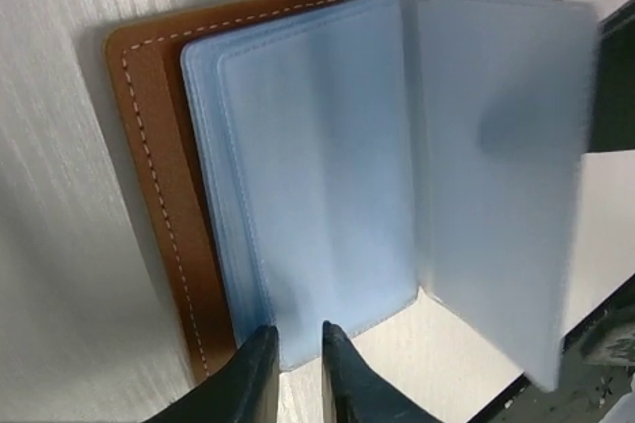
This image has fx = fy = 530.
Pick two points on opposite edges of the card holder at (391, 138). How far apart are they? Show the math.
Real size ≈ 7.6 cm
Opposite edges: (203, 164), (575, 191)
Size in the image = √((575 - 203)² + (191 - 164)²) = 373 px
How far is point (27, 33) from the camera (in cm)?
9.3
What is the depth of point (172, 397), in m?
0.143
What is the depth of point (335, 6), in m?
0.119
